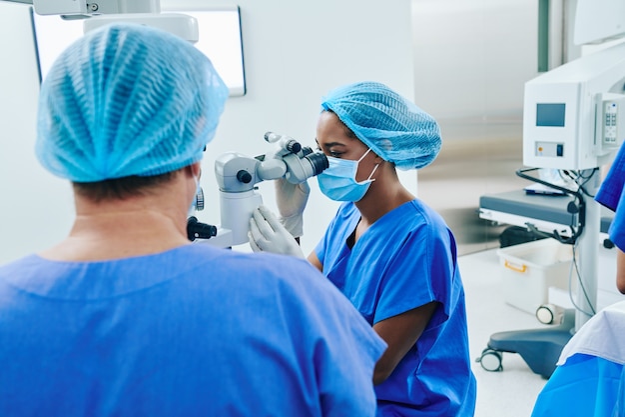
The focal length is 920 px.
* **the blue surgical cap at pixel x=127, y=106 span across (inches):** 10
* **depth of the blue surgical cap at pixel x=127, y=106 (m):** 1.44
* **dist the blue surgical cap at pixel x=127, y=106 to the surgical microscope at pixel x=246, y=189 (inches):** 20
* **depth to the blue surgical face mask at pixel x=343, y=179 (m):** 2.06
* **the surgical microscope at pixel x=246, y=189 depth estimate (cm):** 190
